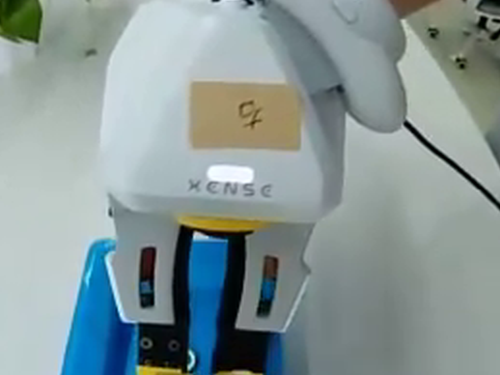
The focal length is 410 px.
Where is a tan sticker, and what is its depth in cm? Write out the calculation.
Position in the image: (234, 116)
Edges: (189, 114), (299, 117)
Apparent size = √((299 − 189)² + (117 − 114)²) = 110 px
True size ≈ 2.5 cm
Depth = focal length × true size ÷ apparent size = 410 × 2.5 ÷ 110 = 9.3 cm
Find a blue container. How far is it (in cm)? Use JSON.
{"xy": [101, 352], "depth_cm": 24.7}
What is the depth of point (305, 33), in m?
0.095
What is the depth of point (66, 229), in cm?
33.4
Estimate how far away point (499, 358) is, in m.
0.223
